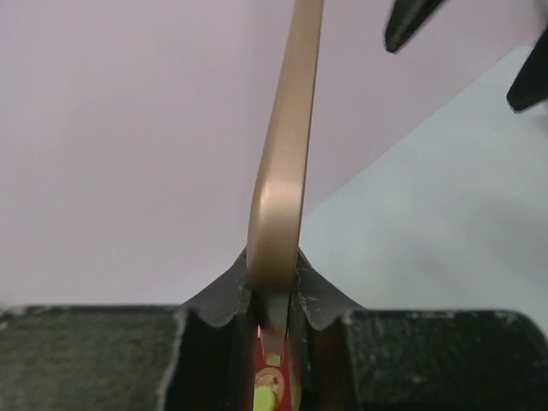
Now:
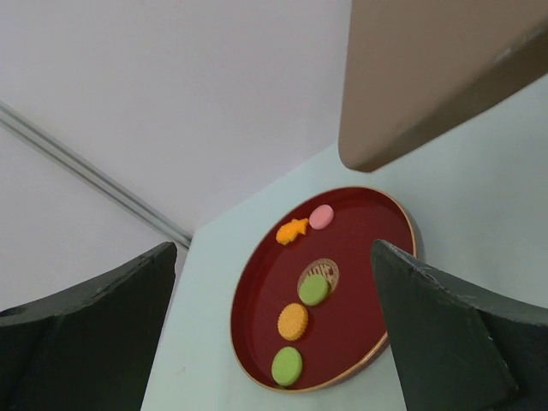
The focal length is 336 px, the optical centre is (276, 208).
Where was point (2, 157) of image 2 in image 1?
out of view
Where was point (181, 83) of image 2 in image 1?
[109, 211]
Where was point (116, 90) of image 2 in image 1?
[38, 222]
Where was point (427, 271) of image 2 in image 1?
on the gripper
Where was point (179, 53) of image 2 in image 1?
[107, 184]
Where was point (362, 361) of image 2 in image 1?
out of view
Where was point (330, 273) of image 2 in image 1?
[274, 382]
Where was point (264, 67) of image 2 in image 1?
[190, 191]
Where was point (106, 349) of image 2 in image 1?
on the gripper
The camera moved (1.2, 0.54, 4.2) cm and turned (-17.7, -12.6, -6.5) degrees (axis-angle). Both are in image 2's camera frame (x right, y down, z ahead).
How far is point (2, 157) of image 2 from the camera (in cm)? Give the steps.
Match in image 1: out of view, so can't triangulate
Depth by eye ≈ 62.8 cm
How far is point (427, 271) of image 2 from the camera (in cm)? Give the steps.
Match in image 1: it moves with the camera, so can't triangulate
Depth by eye ≈ 10.4 cm
